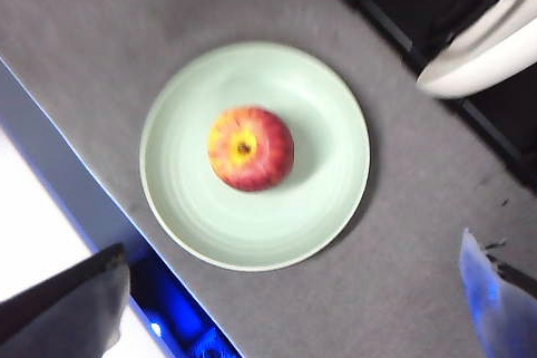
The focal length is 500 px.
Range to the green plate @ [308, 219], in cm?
It's roughly 43.3 cm from the lens.

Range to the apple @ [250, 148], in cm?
It's roughly 39.0 cm from the lens.

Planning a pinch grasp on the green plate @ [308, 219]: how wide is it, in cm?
Somewhere near 19.9 cm.

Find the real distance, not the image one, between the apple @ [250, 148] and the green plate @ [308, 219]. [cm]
About 8.7 cm, straight-line.

